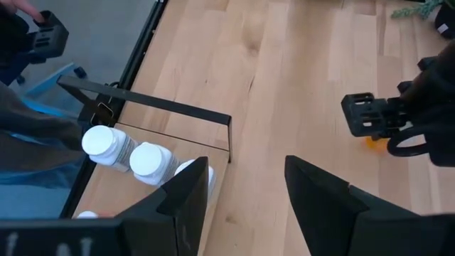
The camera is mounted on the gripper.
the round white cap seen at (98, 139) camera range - 0.287 meters
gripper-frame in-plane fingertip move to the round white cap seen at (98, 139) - left by 0.171 meters; down by 0.059 meters
